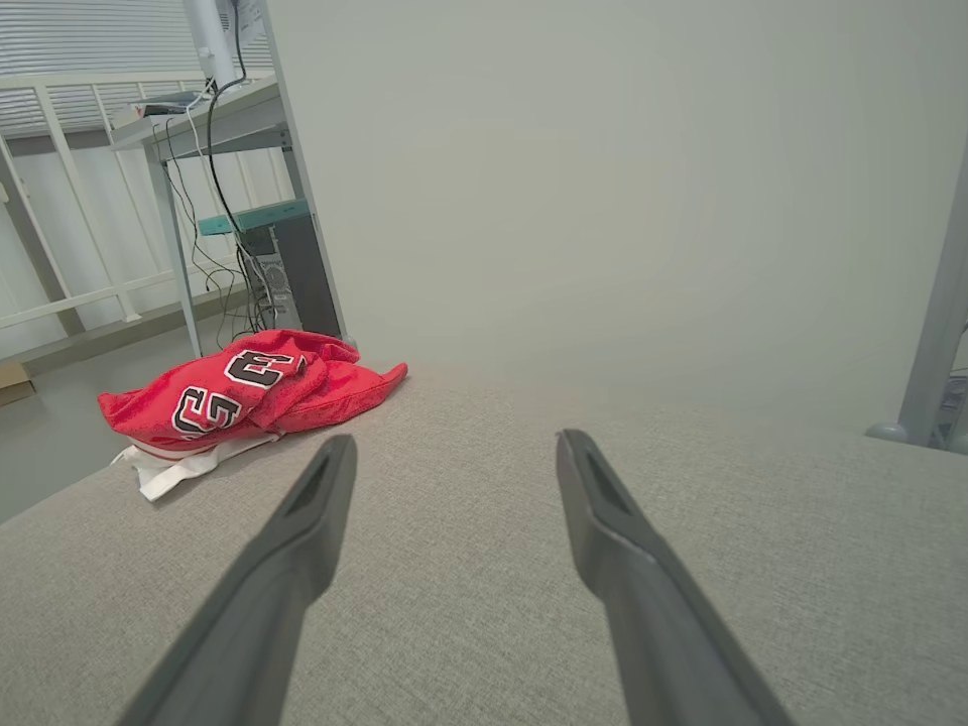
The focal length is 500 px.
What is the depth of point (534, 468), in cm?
31.2
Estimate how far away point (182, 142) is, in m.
1.148
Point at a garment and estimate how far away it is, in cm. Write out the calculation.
Location: (281, 384)
Edge pixels: (108, 422), (356, 364)
Apparent span = √((356 − 108)² + (422 − 364)²) = 255 px
True span ≈ 20.4 cm
Depth = focal length × true span / apparent span = 500 × 20.4 / 255 = 40.0 cm
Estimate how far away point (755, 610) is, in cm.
19.2
